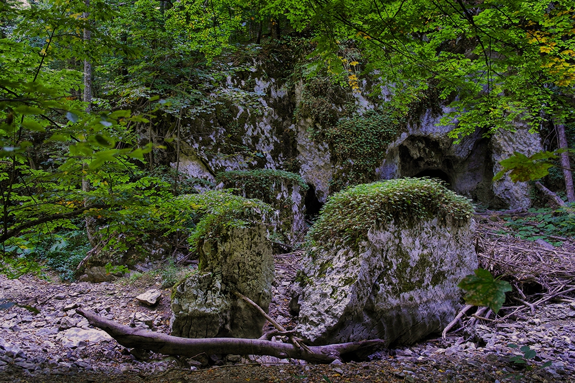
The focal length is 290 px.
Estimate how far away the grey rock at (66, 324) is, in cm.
406.6
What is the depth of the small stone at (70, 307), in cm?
444.7
